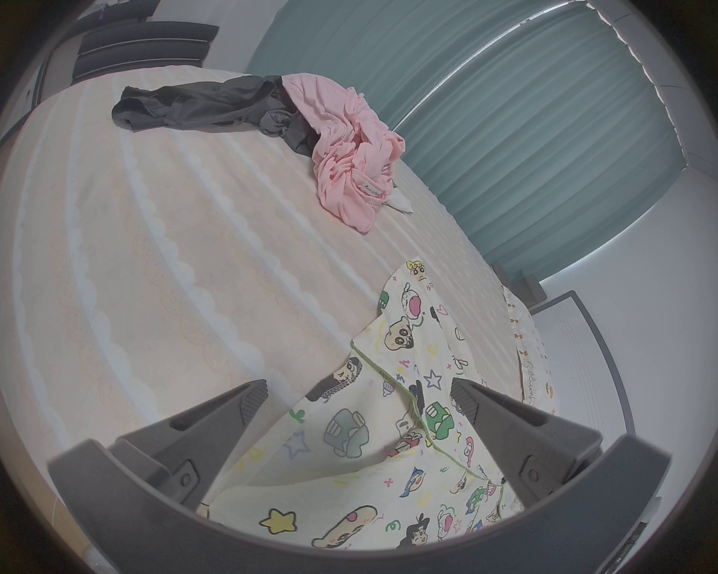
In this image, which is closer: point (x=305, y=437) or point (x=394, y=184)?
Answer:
It's point (x=305, y=437).
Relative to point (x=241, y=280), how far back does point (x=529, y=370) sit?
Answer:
39.2 cm more distance.
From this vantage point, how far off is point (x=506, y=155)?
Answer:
That's 91.2 cm.
